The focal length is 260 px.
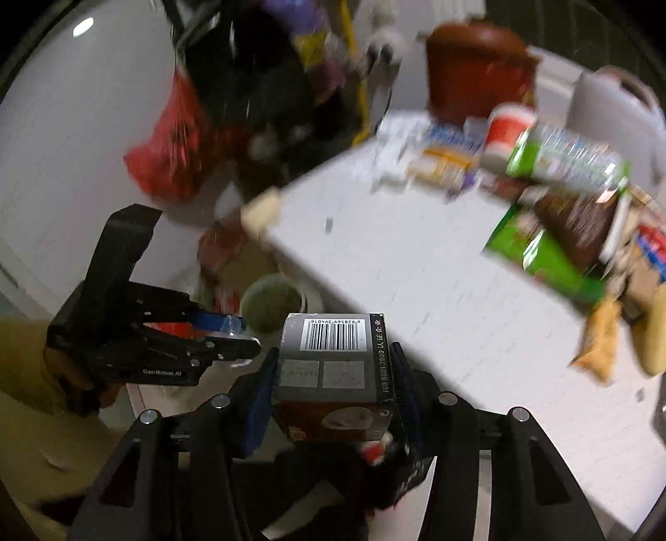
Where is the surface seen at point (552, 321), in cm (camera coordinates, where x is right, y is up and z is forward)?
(17.8, -2.7, 15.2)

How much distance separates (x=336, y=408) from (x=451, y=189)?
0.251 metres

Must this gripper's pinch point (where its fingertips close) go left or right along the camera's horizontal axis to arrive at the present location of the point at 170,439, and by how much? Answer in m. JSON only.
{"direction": "left", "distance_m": 0.053}

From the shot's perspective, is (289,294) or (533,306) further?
(289,294)

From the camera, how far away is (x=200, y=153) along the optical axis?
0.804 m

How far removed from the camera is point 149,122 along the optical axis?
0.656 meters

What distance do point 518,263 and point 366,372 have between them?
179mm

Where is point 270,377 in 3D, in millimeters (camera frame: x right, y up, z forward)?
(-25, -34, 93)

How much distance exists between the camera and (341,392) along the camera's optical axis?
0.090 meters

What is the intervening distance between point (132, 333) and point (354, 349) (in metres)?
0.135

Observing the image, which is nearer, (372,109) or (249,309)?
(372,109)

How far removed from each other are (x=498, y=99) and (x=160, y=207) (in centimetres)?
126.0

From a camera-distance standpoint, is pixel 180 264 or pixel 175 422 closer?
pixel 175 422

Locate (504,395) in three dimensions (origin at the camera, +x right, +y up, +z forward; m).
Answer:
(0.114, -0.072, 0.134)

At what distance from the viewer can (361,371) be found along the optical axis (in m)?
0.098

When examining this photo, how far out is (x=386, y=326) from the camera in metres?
0.182

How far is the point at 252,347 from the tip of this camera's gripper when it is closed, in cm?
9.9

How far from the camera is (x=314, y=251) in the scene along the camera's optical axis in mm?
237

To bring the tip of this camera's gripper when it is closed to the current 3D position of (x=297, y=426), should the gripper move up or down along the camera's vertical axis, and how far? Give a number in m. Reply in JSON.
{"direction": "down", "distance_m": 0.024}

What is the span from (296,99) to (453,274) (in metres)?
0.441

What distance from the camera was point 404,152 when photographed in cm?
27.3

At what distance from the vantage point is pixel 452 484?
0.135 feet

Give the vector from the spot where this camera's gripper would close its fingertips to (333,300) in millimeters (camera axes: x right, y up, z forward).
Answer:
(-3, 26, 95)

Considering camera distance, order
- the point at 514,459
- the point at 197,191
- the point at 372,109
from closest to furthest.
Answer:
the point at 514,459 → the point at 372,109 → the point at 197,191

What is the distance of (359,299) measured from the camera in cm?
19.9

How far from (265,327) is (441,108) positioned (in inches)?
39.22

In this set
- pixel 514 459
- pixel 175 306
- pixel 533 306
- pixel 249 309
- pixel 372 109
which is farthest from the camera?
pixel 249 309
